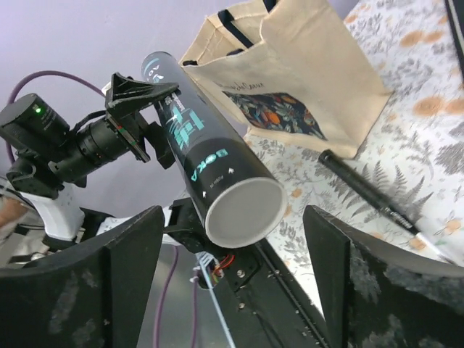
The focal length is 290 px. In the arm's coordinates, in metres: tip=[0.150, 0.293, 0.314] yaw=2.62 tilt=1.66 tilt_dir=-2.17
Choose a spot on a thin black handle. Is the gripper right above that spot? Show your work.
Thin black handle: at (362, 193)
Spot straight below the gripper: (422, 344)
Offset right in the image: about 0.013 m, after correcting for the viewing angle (in raw pixels, the point is left of the landing spot)
Offset up in the image: about 0.192 m
Image right, in the arm's axes = (cos(yaw), sin(yaw)) = (cos(2.62), sin(2.62)) = (-0.867, 0.498)
Image up, in the arm's axes = (-sin(yaw), cos(yaw)) = (-0.498, -0.867)
Move = offset right * image right + offset up * image up = 0.013 * (-0.867, 0.498) + 0.192 * (-0.498, -0.867) = (-0.107, -0.160) m
Target = tip + move = (0.150, 0.293) + (-0.107, -0.160) = (0.043, 0.133) m
Distance to move = sqrt((-0.107)^2 + (-0.160)^2) = 0.192 m
Lined up (within 0.02 m)? 0.192 >= 0.02, so no
